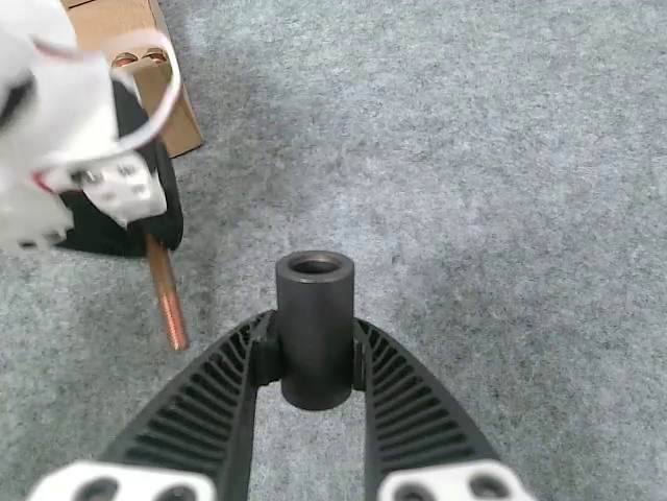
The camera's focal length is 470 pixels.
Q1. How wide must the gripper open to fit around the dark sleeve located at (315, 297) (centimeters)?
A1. Around 2.1cm

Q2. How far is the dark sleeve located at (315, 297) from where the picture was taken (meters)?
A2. Around 0.113m

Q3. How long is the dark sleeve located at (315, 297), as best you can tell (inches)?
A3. Around 1.7in

